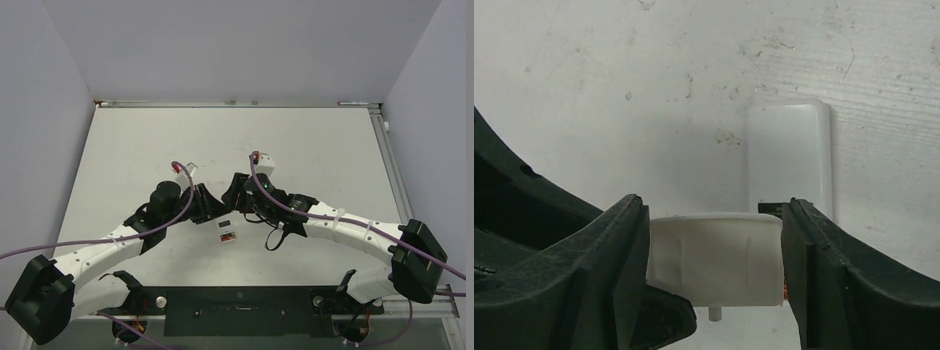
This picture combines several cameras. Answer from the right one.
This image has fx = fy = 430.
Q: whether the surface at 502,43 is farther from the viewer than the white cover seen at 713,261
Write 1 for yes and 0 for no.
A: 1
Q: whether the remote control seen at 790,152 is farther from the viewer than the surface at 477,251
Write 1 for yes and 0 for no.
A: 1
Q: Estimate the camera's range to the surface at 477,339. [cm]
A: 5.2cm.
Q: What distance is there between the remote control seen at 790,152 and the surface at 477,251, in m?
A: 0.188m.
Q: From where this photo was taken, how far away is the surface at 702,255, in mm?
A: 151mm.
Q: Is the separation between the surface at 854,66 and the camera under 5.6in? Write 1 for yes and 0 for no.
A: 0
